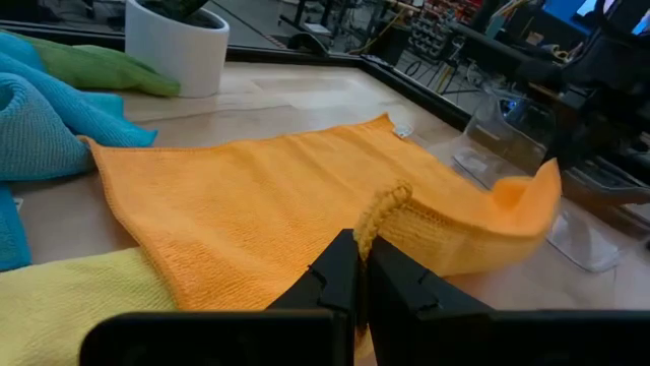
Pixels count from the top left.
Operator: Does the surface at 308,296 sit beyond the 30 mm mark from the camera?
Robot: yep
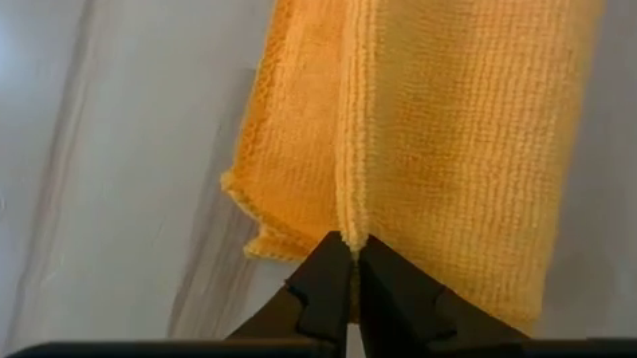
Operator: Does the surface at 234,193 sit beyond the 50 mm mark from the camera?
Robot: yep
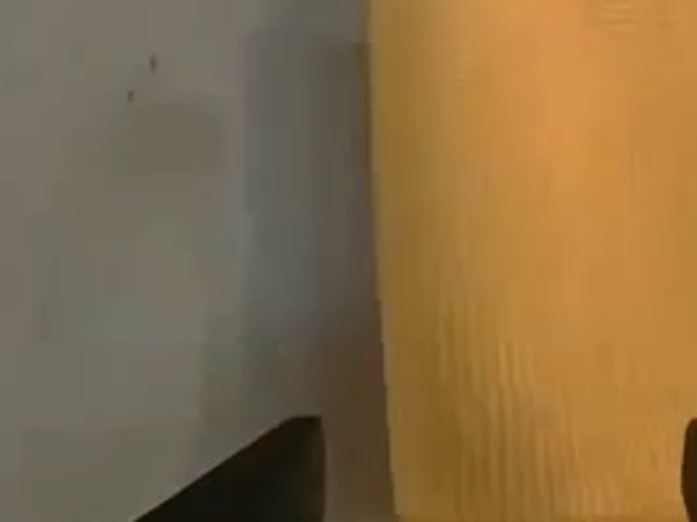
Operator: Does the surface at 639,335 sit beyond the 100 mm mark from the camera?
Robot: yep
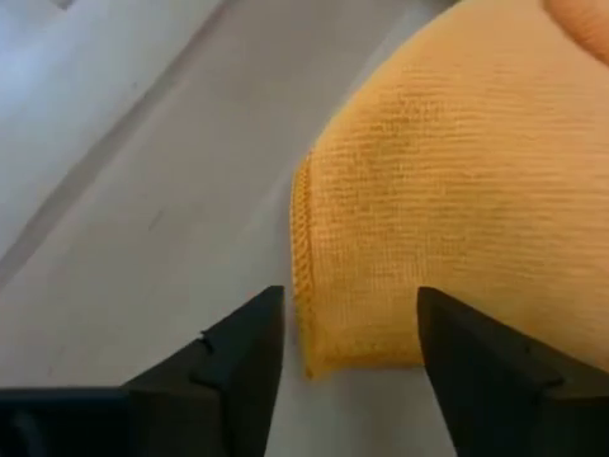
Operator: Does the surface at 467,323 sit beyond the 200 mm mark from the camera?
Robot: nope
